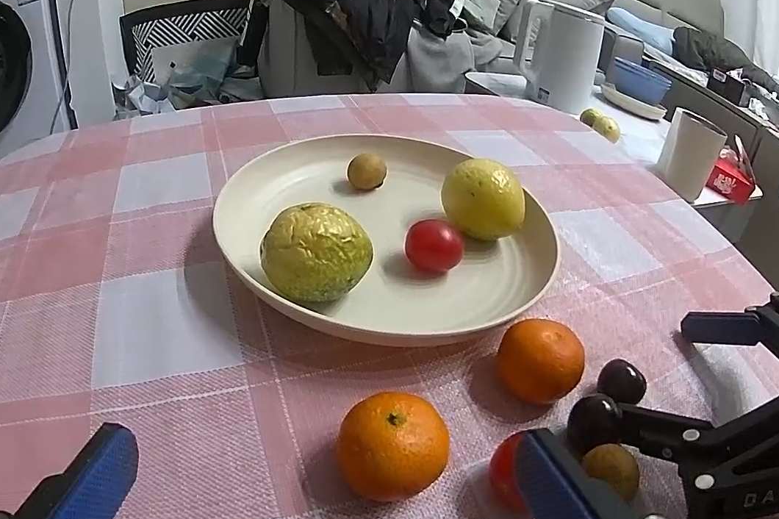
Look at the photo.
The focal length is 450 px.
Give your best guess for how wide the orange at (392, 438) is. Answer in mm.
around 38 mm
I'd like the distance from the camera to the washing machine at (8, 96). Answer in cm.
around 96.2 cm
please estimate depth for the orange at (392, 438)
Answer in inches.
around 5.4 in
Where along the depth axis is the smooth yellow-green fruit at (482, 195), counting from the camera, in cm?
around 23.6 cm
